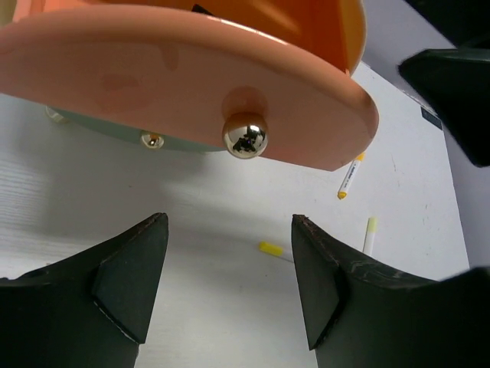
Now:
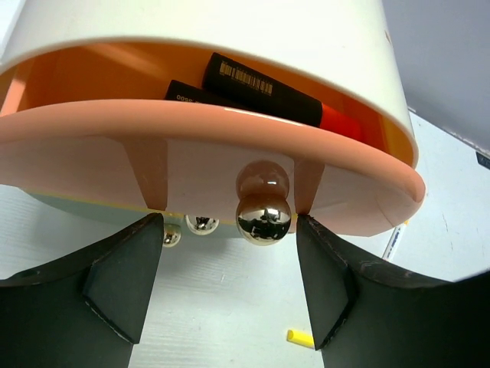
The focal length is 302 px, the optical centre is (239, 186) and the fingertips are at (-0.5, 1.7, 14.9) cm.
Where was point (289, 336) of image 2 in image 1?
[261, 246]
